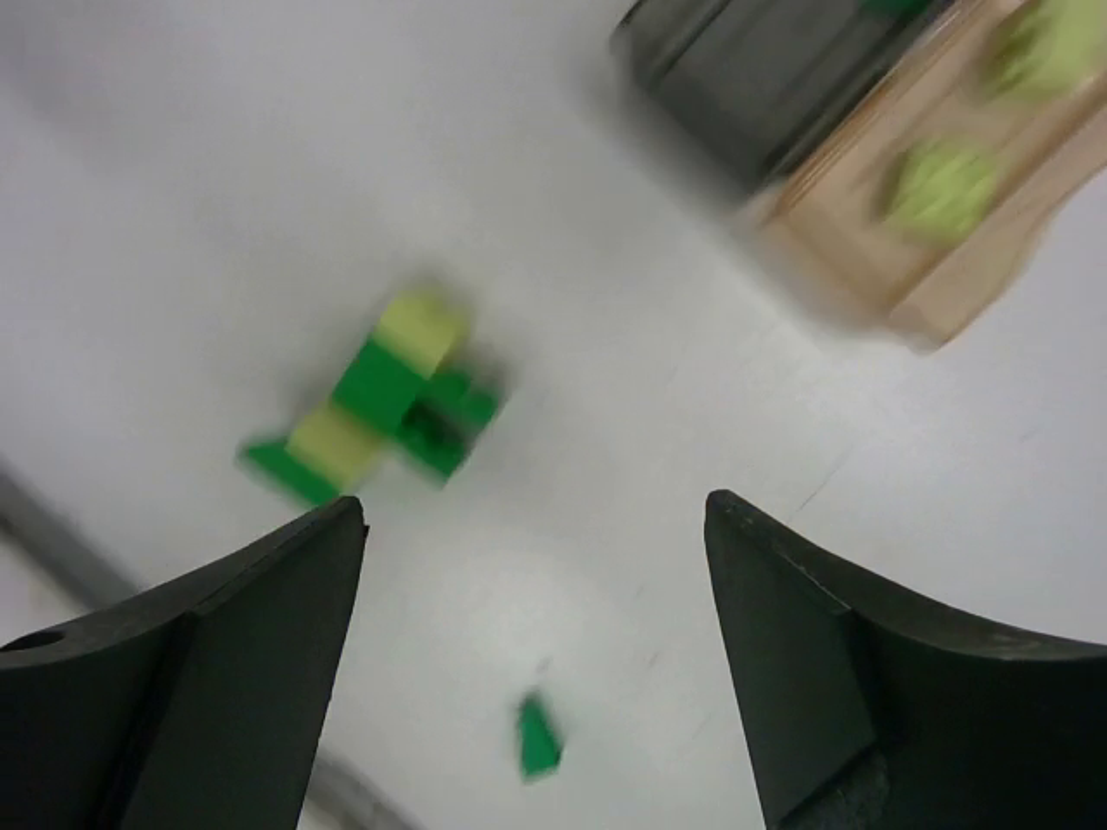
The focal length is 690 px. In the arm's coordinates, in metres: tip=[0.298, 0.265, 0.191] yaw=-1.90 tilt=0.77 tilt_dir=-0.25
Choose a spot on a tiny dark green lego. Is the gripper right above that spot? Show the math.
Tiny dark green lego: pixel (540, 744)
Where the gripper would land: (575, 422)
Offset right in the picture ≈ -0.017 m
Offset up in the picture ≈ -0.155 m
Picture right, in the arm's axes = (cos(yaw), sin(yaw)) = (cos(-1.90), sin(-1.90)) = (-0.323, -0.946)
Picture up, in the arm's axes = (-sin(yaw), cos(yaw)) = (0.946, -0.323)
Move = offset right * picture right + offset up * picture up = -0.017 * (-0.323, -0.946) + (-0.155) * (0.946, -0.323) = (-0.141, 0.066) m
Target = tip + move = (0.298, 0.265) + (-0.141, 0.066) = (0.157, 0.331) m
Length of the move = sqrt((-0.141)^2 + 0.066^2) = 0.156 m
Lined up (within 0.02 m)? 0.156 >= 0.02, so no
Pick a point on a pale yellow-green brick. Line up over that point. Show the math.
Pale yellow-green brick: pixel (332, 441)
Where the gripper would land: (575, 422)
Offset right in the picture ≈ -0.100 m
Offset up in the picture ≈ -0.004 m
Picture right, in the arm's axes = (cos(yaw), sin(yaw)) = (cos(-1.90), sin(-1.90)) = (-0.323, -0.946)
Picture up, in the arm's axes = (-sin(yaw), cos(yaw)) = (0.946, -0.323)
Move = offset right * picture right + offset up * picture up = -0.100 * (-0.323, -0.946) + (-0.004) * (0.946, -0.323) = (0.029, 0.096) m
Target = tip + move = (0.298, 0.265) + (0.029, 0.096) = (0.327, 0.361) m
Length of the move = sqrt(0.029^2 + 0.096^2) = 0.100 m
Already lined up (within 0.02 m)? 0.100 >= 0.02, so no
